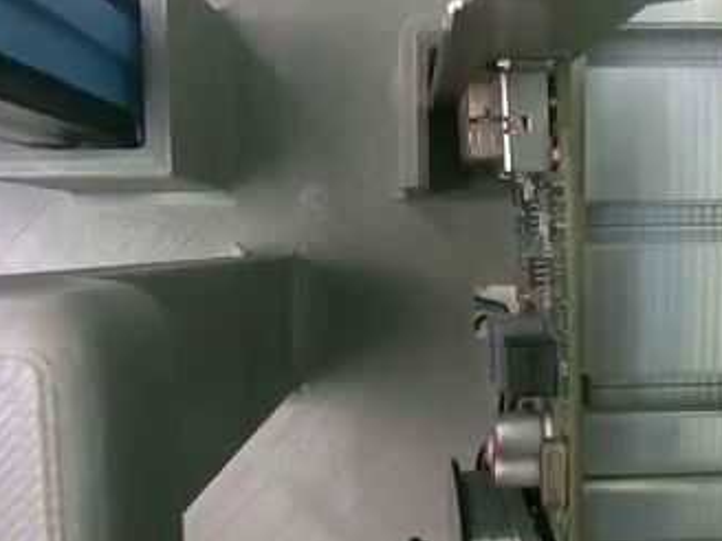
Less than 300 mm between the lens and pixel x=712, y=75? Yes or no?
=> Yes
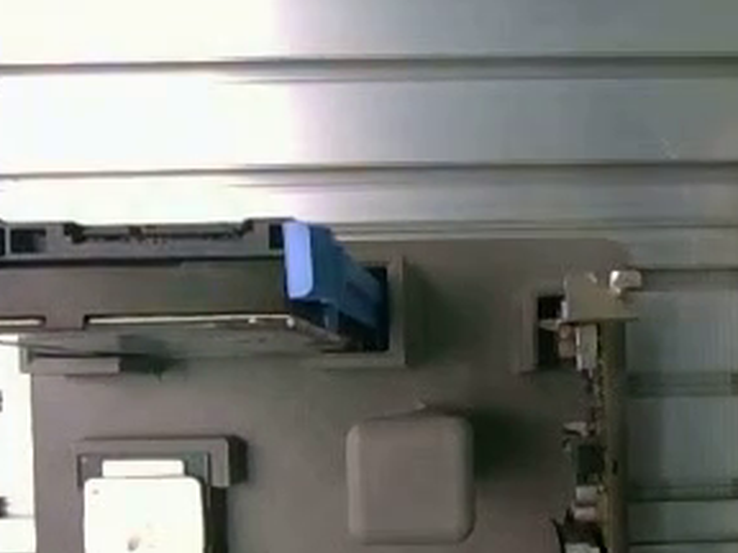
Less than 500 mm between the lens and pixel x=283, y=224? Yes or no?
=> Yes
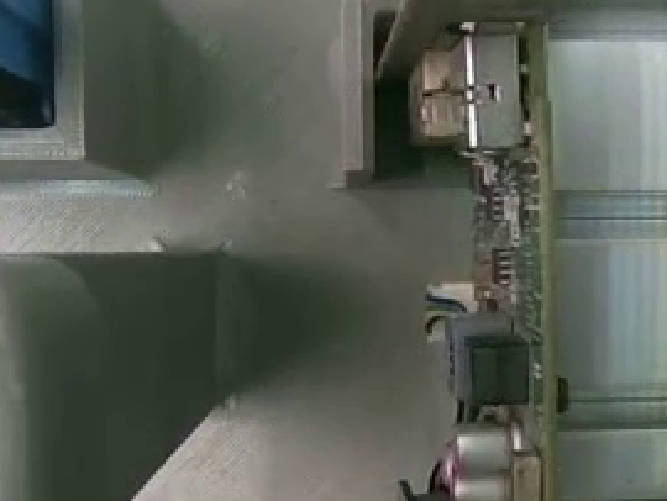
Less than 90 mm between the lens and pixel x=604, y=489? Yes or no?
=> No
